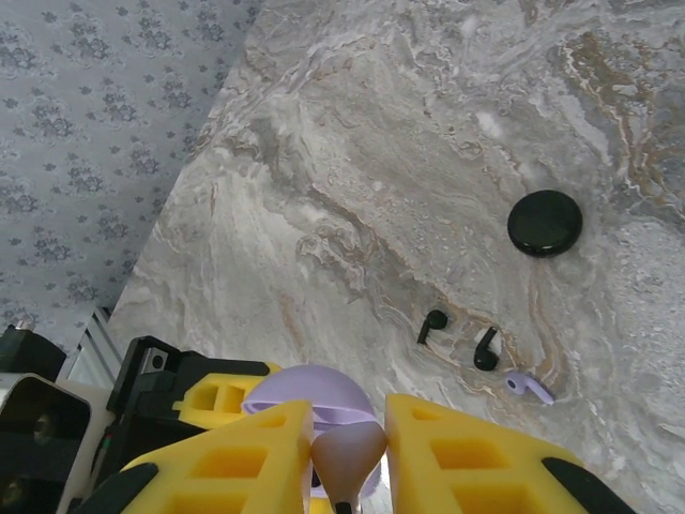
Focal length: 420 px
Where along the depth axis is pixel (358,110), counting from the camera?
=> 449 millimetres
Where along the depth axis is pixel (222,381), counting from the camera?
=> 167 millimetres
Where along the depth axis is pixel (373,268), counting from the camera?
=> 388 millimetres
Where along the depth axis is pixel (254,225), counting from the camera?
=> 504 millimetres
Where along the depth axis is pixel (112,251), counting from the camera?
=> 675 millimetres
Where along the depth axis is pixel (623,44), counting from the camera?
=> 306 millimetres
